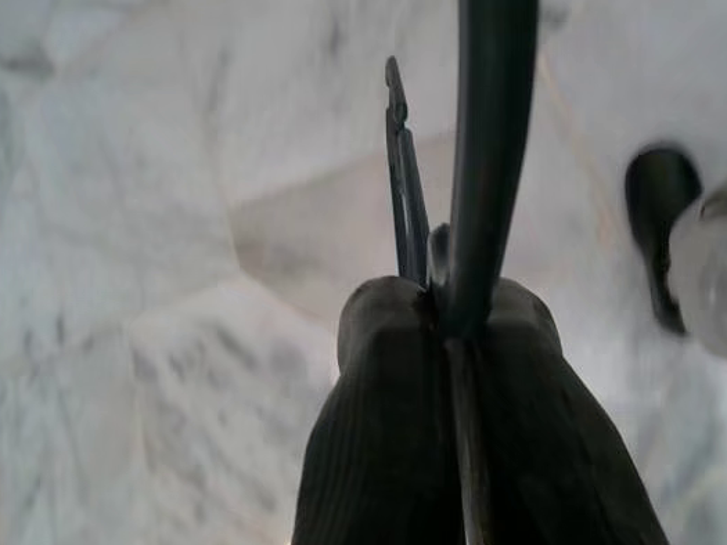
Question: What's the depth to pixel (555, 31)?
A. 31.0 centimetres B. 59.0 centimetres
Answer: B

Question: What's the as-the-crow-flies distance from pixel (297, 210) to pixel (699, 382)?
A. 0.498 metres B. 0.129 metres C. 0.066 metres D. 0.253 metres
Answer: A

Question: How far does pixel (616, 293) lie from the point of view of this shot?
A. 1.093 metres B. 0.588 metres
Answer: B

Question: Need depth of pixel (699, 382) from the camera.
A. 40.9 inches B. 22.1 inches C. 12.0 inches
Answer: B

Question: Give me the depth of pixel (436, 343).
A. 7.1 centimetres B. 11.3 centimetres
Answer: A

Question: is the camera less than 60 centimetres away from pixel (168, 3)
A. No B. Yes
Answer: A

